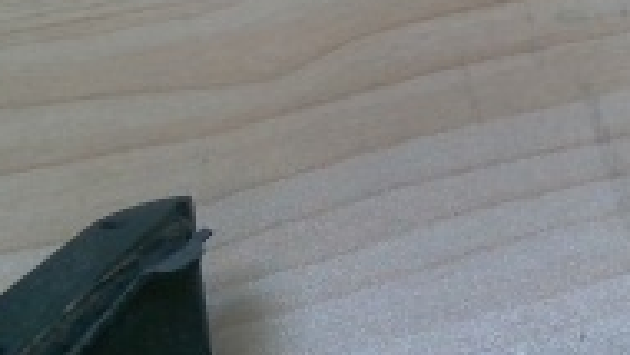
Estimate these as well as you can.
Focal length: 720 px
1. Which is closer: the point at (14, 144), the point at (535, 177)?
the point at (535, 177)
2. Between the point at (492, 28) and the point at (101, 227), which is at greater depth?
the point at (492, 28)
3. Estimate, in the real 3D scene, the distance from the point at (485, 4) to the point at (535, 177).
3.6 centimeters
4. How much distance lies between the point at (101, 227) and the point at (14, 144), point to point?
5.4 centimeters
5. Measure the point at (280, 270) to the point at (492, 28), straight line.
5.7 centimeters
6. Checking: how far is the point at (489, 4) from my camera right now?
13.0 centimeters
7. Tell me how far into the scene the point at (485, 4) sits, measured from the camera.
13.0 centimeters
